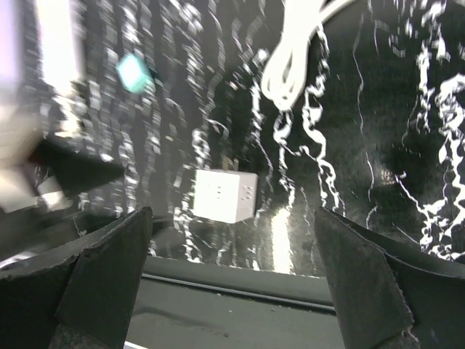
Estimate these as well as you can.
Please work out how wide the white plug at (x=225, y=194) is.
Options: 1.1 inches | 1.6 inches | 2.2 inches | 3.1 inches
3.1 inches
is the cube at (x=134, y=74) thinner than 3 inches across
Options: No | Yes
Yes
Does the cube at (x=134, y=74) or the white plug at (x=225, y=194) sit farther from the camera?
Options: the white plug | the cube
the cube
